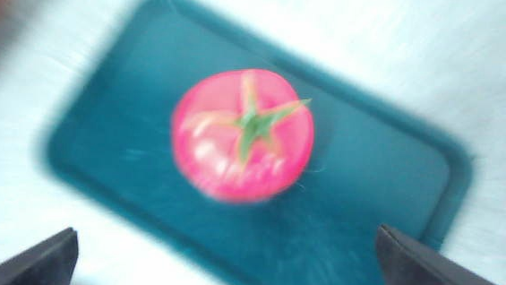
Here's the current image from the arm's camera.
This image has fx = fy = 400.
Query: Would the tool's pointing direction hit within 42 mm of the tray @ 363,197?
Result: no
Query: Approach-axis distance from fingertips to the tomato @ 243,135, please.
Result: around 90 mm
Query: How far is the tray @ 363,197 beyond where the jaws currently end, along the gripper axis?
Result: around 129 mm
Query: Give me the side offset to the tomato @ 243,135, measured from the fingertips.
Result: right by 8 mm
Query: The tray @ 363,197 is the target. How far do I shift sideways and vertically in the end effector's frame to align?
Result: right by 88 mm and down by 57 mm
